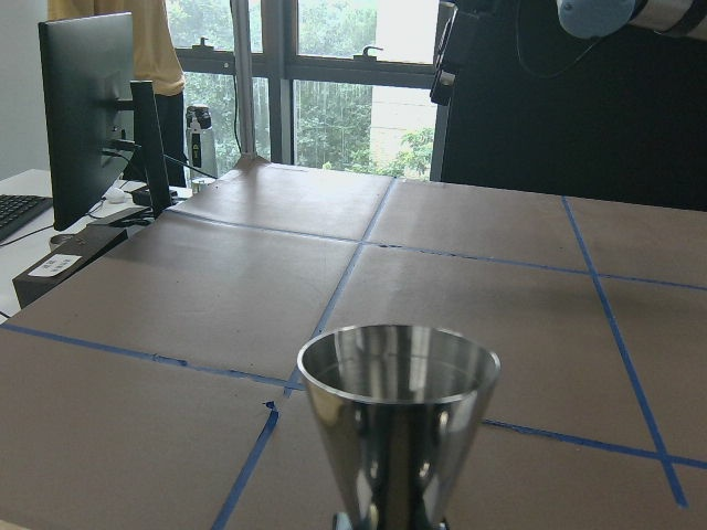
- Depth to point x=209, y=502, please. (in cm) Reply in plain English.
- The range from the camera to point x=209, y=502 is 45.2 centimetres.
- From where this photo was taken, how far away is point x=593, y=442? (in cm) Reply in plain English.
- The estimated depth of point x=593, y=442 from the camera is 53.5 centimetres.
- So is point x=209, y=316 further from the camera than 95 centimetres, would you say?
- No
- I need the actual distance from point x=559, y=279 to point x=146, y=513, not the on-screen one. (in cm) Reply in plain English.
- The straight-line distance between point x=559, y=279 and point x=146, y=513 is 68.4 centimetres.
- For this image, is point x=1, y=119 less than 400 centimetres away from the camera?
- Yes
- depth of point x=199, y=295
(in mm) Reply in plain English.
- Point x=199, y=295 appears at a camera distance of 755 millimetres.
